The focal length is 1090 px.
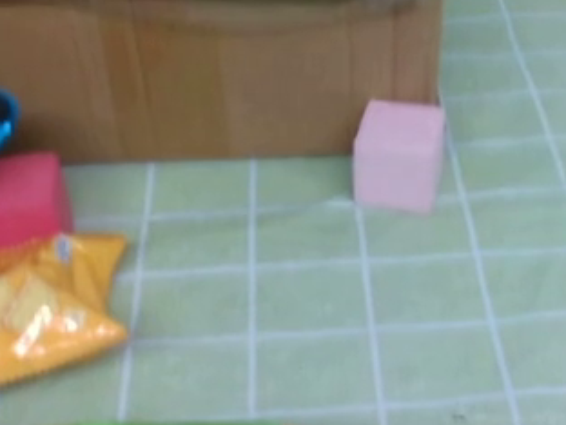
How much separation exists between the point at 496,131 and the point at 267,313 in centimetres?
17.0

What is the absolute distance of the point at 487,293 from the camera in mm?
458

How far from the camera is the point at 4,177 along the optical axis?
18.57 inches

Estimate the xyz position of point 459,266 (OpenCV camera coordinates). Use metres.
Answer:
(0.077, 0.023, 0.472)

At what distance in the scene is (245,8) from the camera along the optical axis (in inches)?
18.60

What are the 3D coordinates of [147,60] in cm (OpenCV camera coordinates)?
(-6.1, -6.8, 49.4)

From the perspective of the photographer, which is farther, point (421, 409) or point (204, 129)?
point (204, 129)

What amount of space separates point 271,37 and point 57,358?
0.169 metres

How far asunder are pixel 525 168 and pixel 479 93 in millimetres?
66

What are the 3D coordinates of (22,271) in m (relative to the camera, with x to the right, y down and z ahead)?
(-0.101, 0.023, 0.432)

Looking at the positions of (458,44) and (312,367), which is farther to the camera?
(458,44)

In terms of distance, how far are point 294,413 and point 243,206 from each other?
0.124 m

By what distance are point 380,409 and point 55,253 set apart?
14.6cm

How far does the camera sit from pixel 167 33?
0.483 metres

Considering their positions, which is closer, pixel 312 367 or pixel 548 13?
pixel 312 367

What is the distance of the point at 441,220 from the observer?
19.52 inches

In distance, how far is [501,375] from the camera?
1.384ft

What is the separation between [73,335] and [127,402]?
0.033 meters

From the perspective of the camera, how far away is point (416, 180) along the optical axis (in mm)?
492

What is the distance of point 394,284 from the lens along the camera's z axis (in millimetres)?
466

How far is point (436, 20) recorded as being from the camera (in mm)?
476
